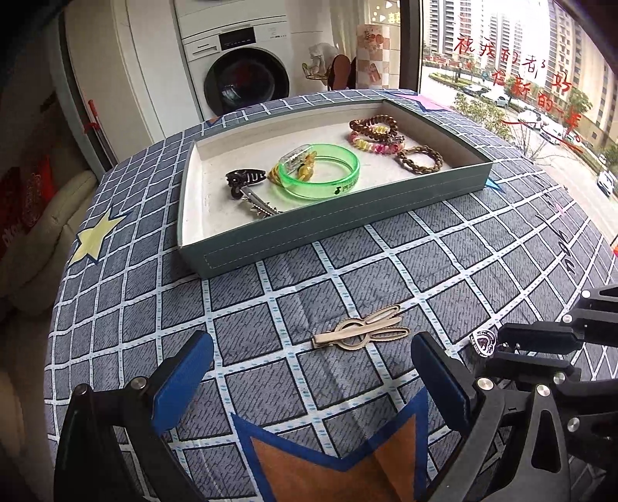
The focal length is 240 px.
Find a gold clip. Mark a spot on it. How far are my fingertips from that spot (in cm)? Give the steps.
Where the fingertips would meet: at (311, 326), depth ≈ 13.1 cm
Gold clip: at (378, 326), depth ≈ 12.9 cm
Forward = object depth - fingertip depth = 12.9 - 13.1 = -0.2 cm
Right of the fingertips ≈ 3.8 cm
Down from the fingertips ≈ 0.1 cm
Straight-line distance = √(forward² + right² + down²) = √((-0.2)² + 3.8² + 0.1²) = 3.8 cm
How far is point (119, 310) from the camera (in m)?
0.149
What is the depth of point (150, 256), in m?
0.181
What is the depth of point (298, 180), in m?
0.205
